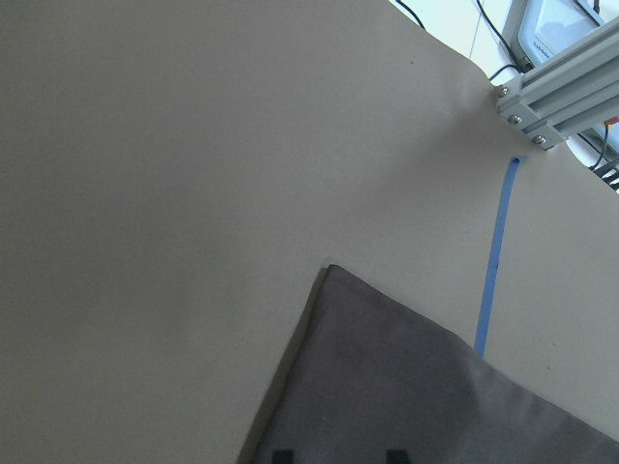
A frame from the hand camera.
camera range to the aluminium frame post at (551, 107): 36.0 cm.
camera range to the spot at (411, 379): 28.1 cm.
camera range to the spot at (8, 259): 19.7 cm.
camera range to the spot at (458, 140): 36.0 cm.
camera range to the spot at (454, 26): 56.4 cm.
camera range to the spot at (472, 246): 33.7 cm.
